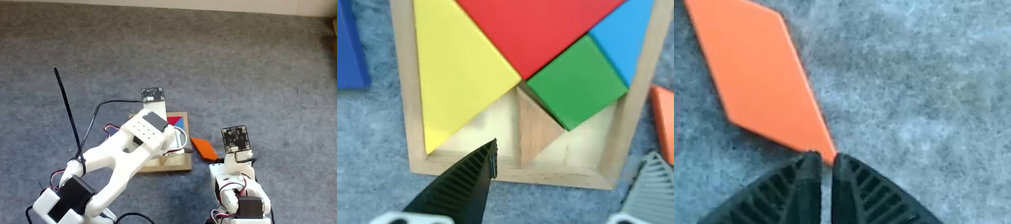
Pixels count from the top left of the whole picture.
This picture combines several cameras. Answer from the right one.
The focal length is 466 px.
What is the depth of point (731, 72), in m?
0.134
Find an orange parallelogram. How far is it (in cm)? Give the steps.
Position in the image: (756, 61)
Edge pixels: (714, 84), (796, 51)
Apparent size = √((796 − 714)² + (84 − 51)²) = 88 px
Real size ≈ 2.5 cm
Distance = focal length × real size ÷ apparent size = 466 × 2.5 ÷ 88 = 13.2 cm
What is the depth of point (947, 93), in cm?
14.9
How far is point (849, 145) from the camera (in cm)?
14.3
